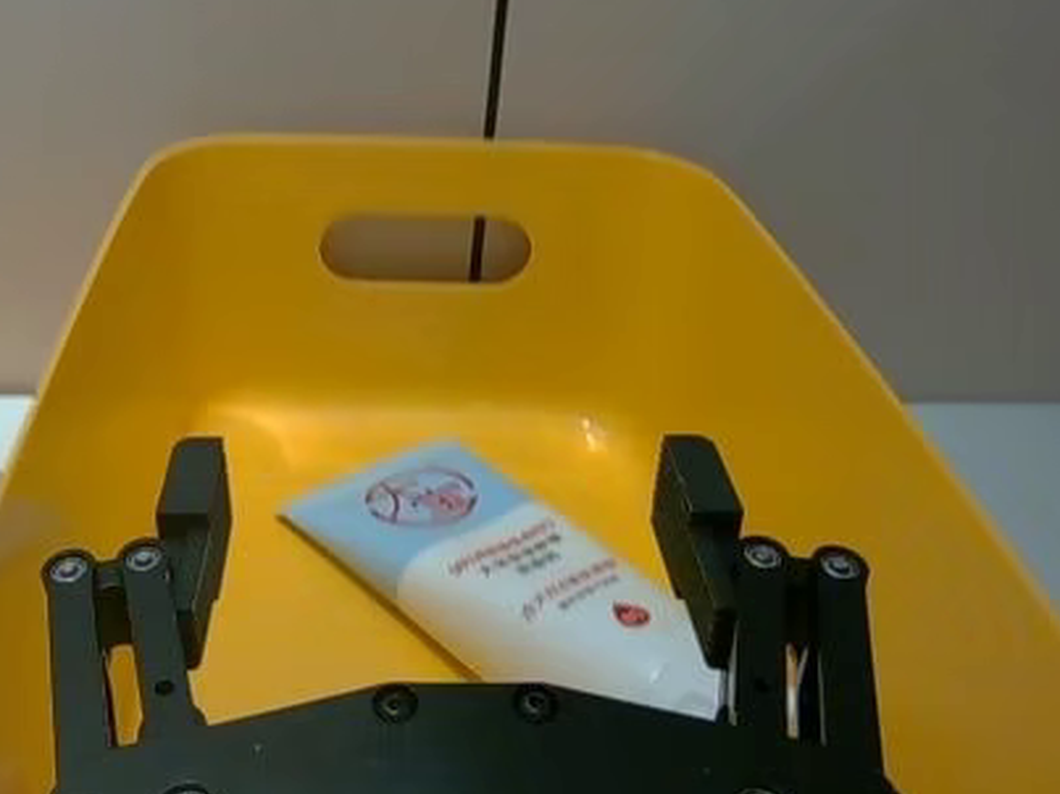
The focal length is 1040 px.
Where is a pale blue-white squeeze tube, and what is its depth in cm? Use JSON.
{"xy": [514, 590], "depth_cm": 30.2}
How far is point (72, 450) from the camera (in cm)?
25.3
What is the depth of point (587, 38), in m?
0.366
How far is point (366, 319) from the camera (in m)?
0.408
